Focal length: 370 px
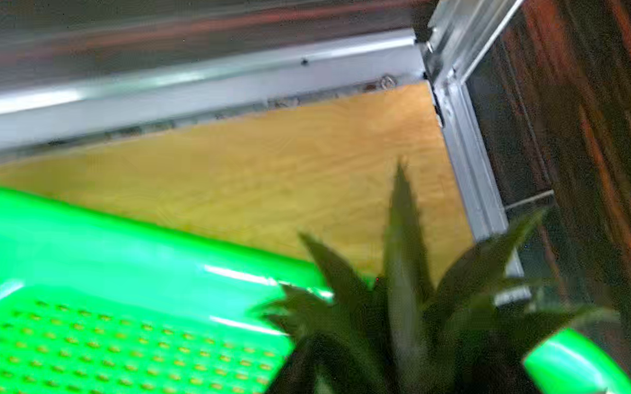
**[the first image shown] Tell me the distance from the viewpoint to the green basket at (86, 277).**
9.3 inches

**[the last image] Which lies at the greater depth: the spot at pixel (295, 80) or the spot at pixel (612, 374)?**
The spot at pixel (295, 80)

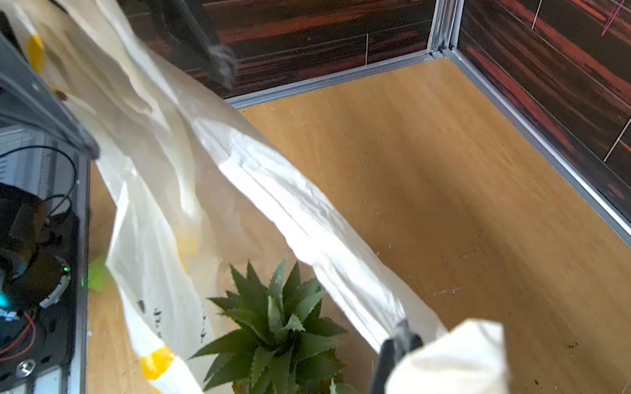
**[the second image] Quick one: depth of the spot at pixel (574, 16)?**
18.8 inches

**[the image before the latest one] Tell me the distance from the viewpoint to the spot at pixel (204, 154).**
10.1 inches

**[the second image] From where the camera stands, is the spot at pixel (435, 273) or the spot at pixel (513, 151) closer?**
The spot at pixel (435, 273)

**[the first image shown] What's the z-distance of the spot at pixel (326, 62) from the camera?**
11.1 inches

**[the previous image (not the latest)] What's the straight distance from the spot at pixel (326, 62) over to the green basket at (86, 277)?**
7.6 inches

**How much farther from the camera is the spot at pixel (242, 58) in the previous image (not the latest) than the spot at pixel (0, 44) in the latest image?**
4.8 inches

